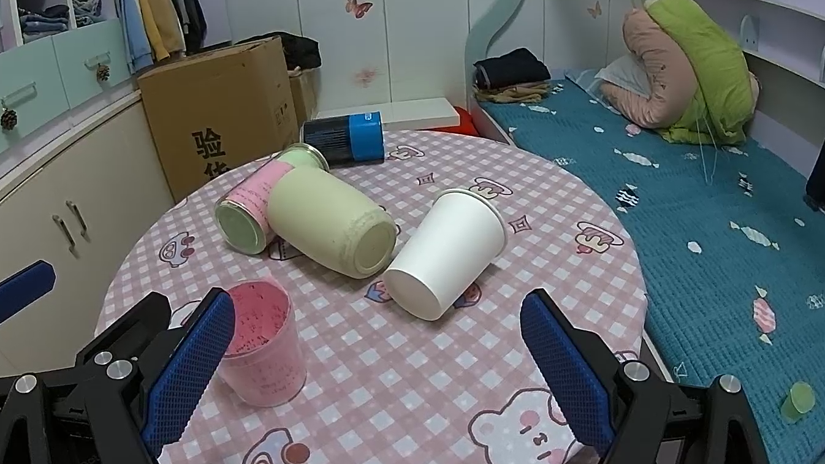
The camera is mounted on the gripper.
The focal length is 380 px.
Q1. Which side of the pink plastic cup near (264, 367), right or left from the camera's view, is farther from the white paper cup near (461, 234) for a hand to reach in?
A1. Left.

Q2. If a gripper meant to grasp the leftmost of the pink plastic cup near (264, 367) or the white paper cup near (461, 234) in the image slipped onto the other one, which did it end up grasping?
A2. The white paper cup.

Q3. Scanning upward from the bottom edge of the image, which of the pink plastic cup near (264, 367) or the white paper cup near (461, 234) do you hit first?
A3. The pink plastic cup.

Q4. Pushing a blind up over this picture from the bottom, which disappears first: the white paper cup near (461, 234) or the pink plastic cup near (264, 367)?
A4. The pink plastic cup.

